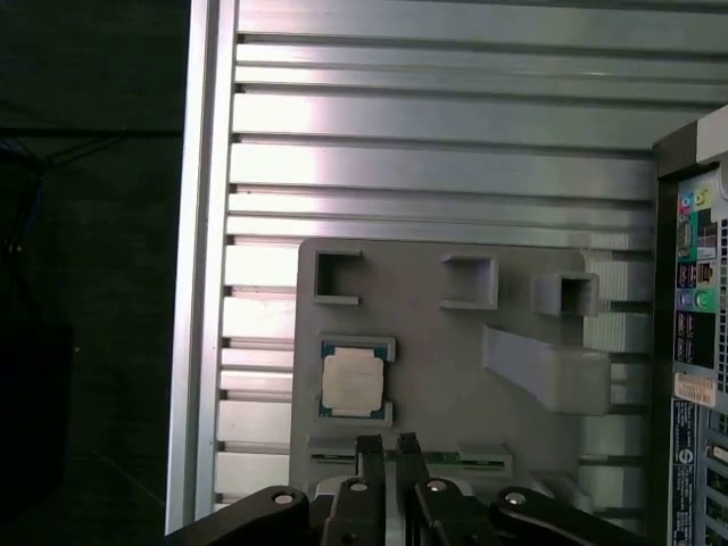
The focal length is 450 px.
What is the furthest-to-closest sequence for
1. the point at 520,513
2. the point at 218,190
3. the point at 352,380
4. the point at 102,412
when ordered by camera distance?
the point at 102,412
the point at 218,190
the point at 352,380
the point at 520,513

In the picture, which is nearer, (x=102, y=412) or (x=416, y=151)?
(x=416, y=151)

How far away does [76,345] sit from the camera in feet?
3.92

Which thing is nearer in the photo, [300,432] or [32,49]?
[300,432]

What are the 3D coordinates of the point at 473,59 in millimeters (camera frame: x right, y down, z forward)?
(88, -172, 354)

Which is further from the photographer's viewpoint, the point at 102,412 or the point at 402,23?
the point at 102,412

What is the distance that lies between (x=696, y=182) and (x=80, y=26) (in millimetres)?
1517

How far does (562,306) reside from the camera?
13.26 inches

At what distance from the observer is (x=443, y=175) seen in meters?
0.35

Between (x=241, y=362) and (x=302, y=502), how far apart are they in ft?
0.85

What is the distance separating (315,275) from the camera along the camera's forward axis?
304 millimetres

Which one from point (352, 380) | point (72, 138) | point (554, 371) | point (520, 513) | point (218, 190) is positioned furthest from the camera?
point (72, 138)

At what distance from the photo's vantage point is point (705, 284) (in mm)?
301

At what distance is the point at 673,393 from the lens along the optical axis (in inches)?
12.84

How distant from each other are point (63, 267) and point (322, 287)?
117.5cm

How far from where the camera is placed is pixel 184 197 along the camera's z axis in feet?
1.15

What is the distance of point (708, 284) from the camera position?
0.30 meters

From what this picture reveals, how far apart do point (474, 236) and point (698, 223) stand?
0.15 metres

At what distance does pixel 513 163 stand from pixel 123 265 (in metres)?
1.14

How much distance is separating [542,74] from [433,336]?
22.3 cm

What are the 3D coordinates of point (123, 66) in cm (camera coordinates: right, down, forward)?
(-65.9, -58.4, 123.4)

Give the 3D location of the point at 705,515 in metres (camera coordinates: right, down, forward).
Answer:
(0.245, 0.170, 0.319)

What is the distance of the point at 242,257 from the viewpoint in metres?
0.35
